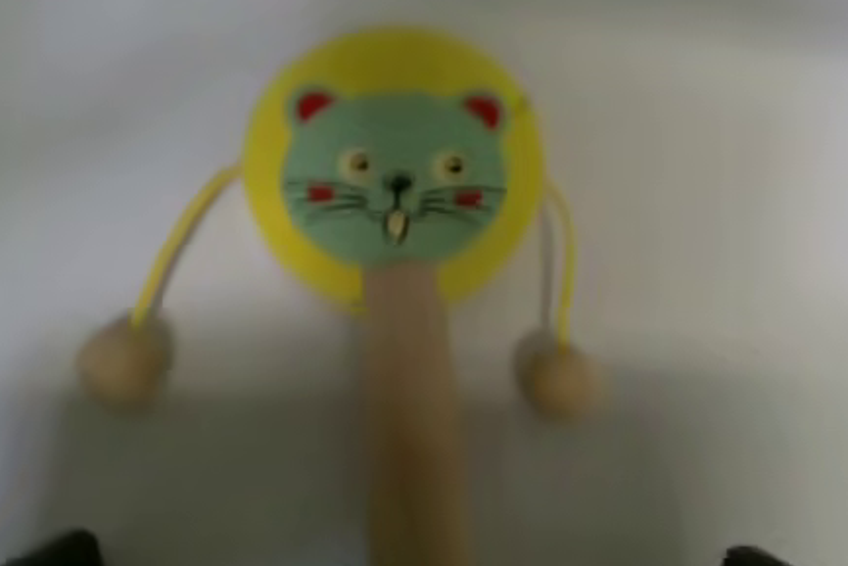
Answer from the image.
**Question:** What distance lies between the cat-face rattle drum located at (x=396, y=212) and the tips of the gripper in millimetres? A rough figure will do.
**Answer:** Approximately 54 millimetres

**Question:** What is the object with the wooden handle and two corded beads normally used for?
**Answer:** It is a toy that is twirled by its handle so that the beads strike it and make a rattling sound.

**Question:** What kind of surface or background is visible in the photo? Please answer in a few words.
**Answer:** A plain, whitish-grey surface

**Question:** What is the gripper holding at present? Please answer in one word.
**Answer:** Nothing

